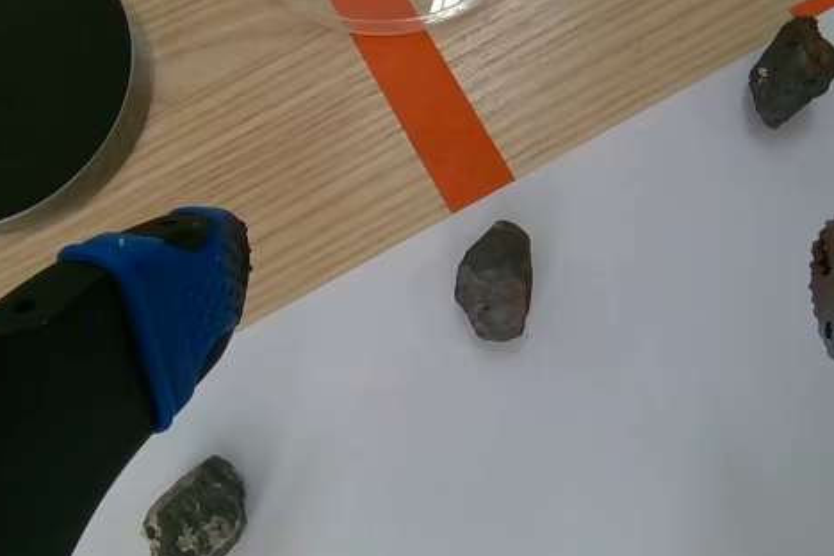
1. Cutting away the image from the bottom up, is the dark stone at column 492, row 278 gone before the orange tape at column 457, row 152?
yes
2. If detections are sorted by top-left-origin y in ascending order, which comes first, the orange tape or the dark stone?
the orange tape
